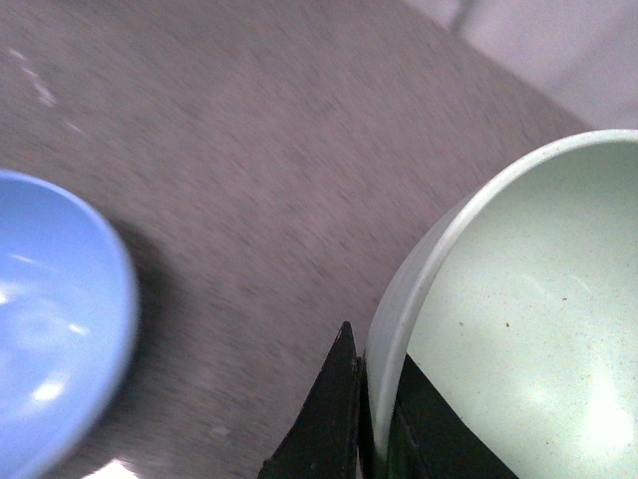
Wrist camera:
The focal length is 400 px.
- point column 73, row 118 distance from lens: 303mm
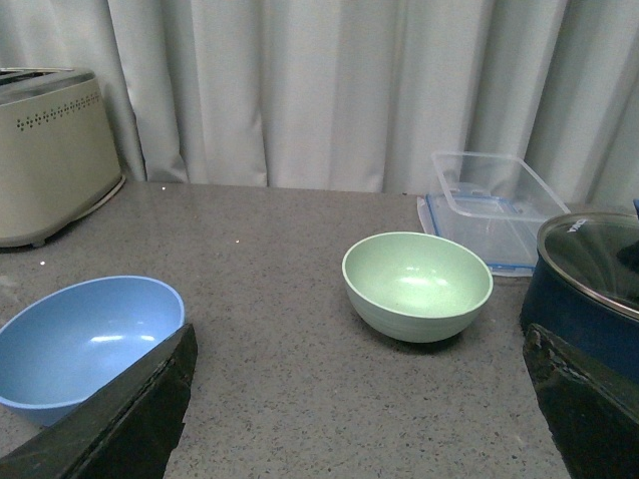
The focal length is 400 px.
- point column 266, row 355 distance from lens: 355mm
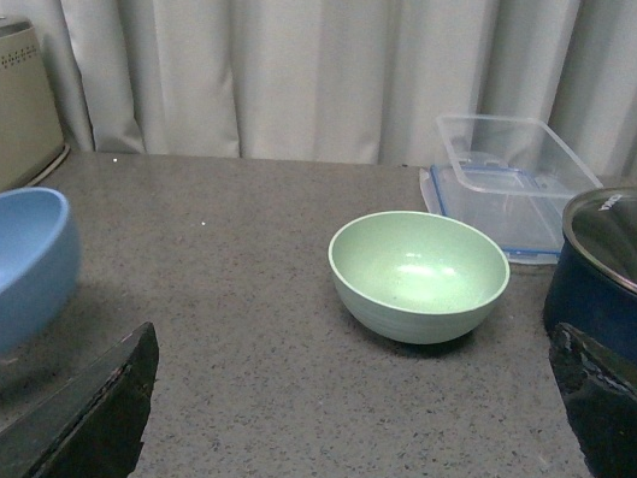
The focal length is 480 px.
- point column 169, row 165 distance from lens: 672mm
